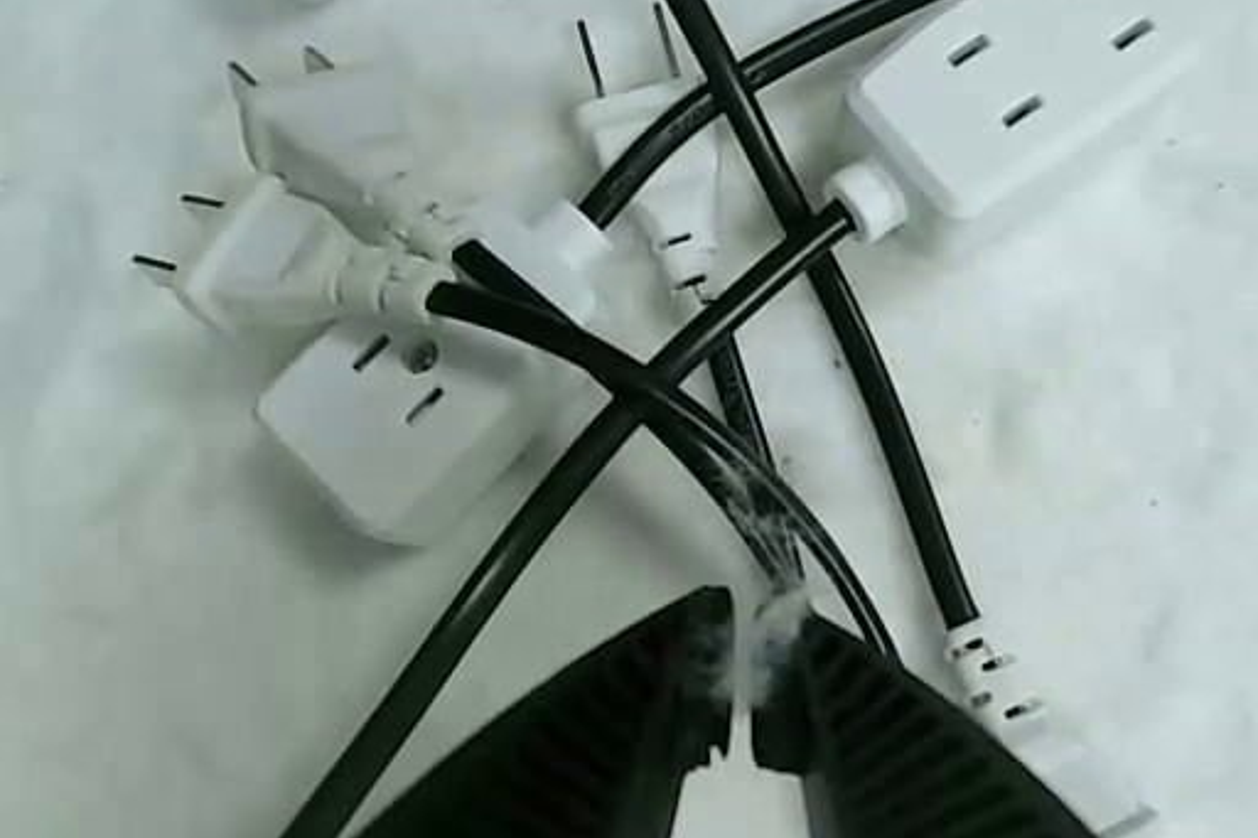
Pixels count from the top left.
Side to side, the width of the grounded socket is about 3.3 centimeters.
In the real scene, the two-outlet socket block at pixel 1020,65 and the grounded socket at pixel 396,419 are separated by 10.5 centimeters, point to point.
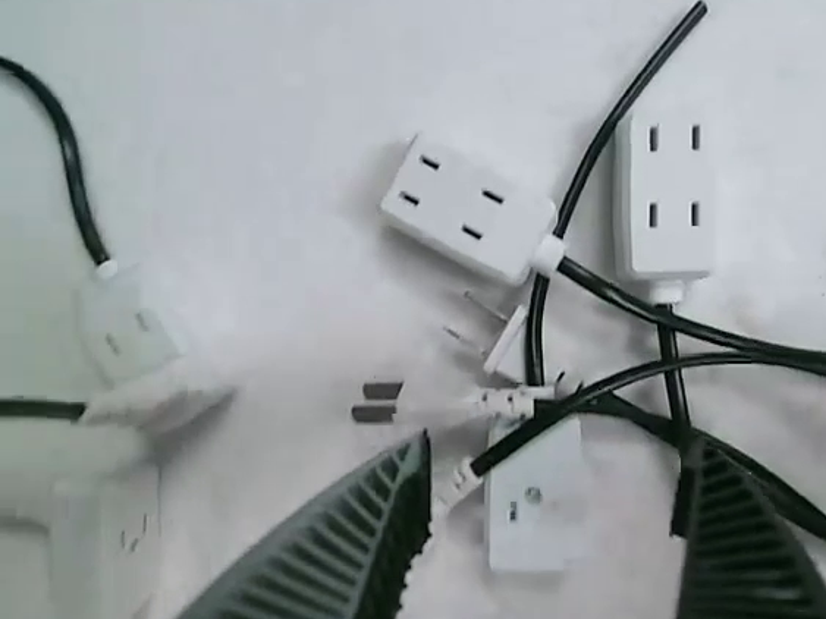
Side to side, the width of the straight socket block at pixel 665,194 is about 2.7 centimeters.
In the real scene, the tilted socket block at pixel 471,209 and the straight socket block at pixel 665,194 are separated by 5.6 centimeters, point to point.
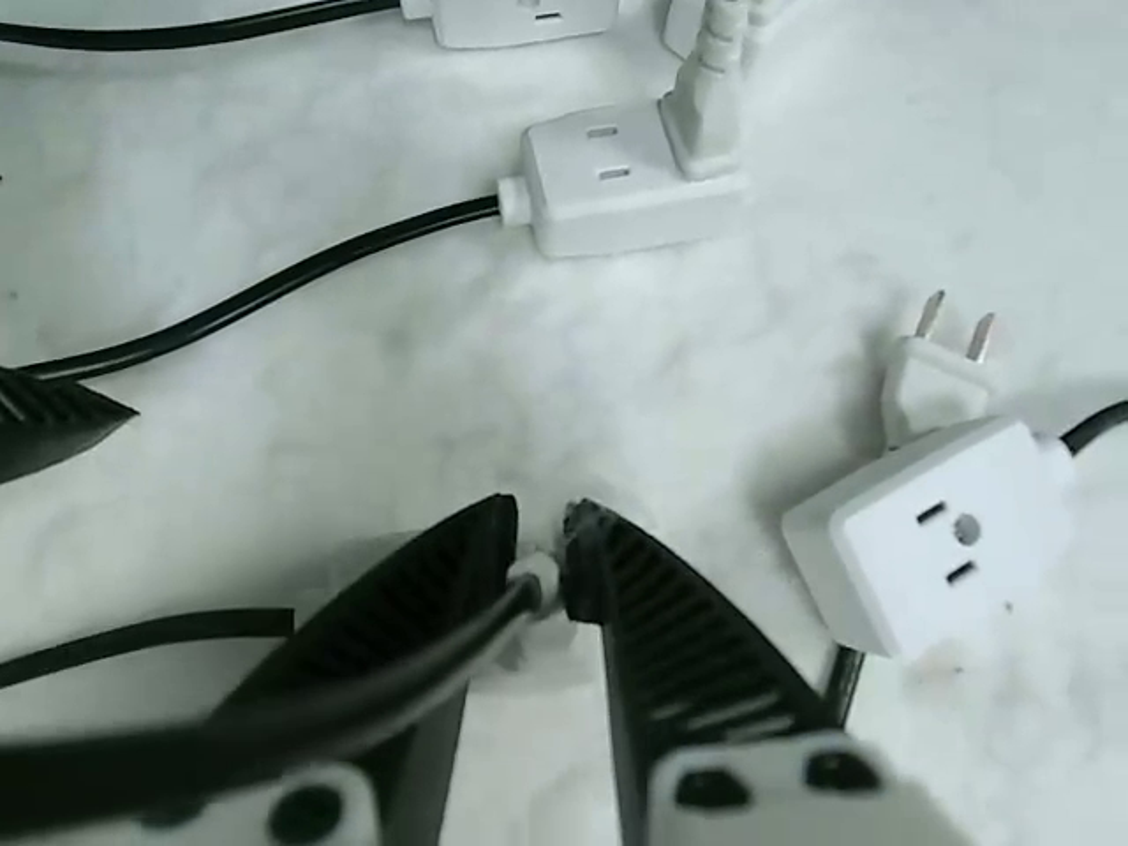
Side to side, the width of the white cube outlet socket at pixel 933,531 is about 3.5 centimeters.
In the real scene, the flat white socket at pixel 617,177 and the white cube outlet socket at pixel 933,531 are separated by 9.7 centimeters, point to point.
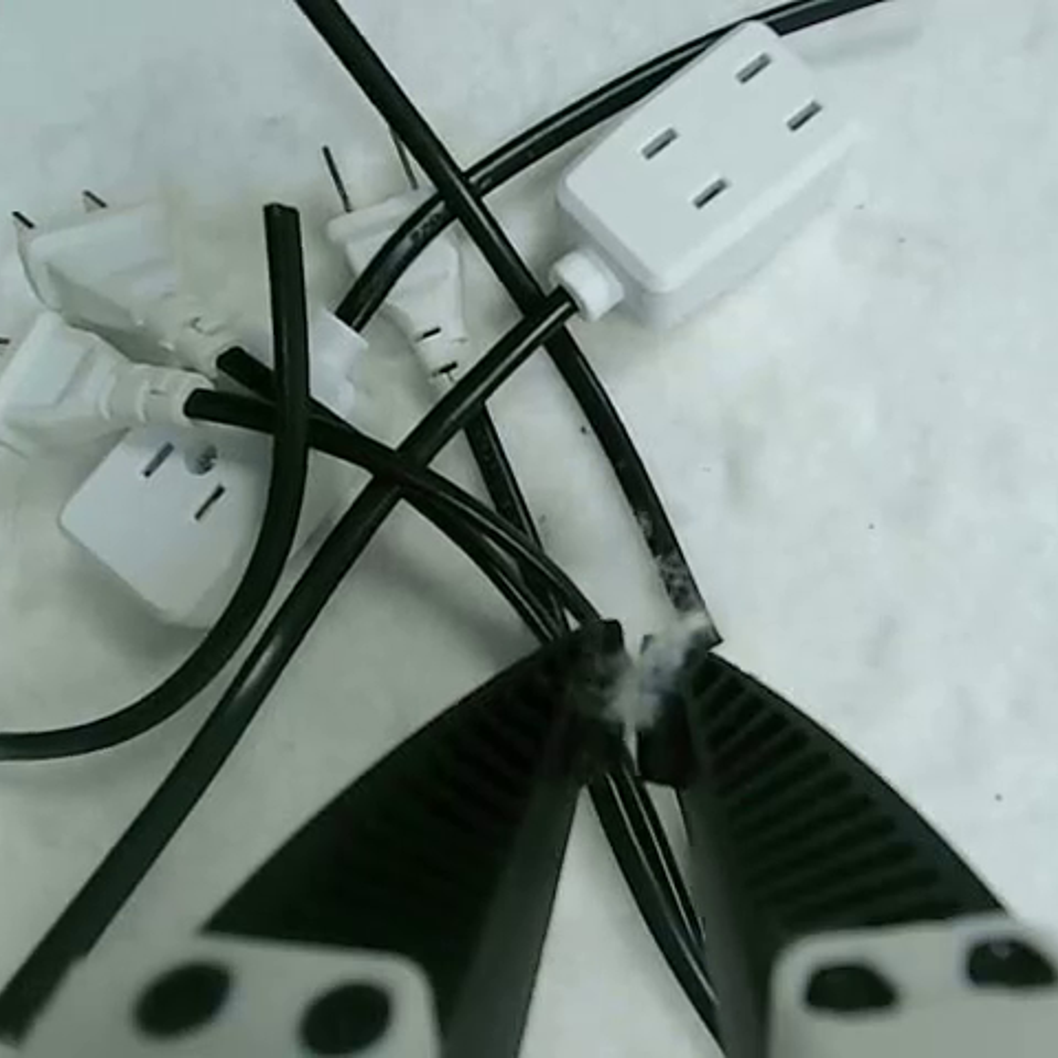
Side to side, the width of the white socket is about 4.6 centimeters.
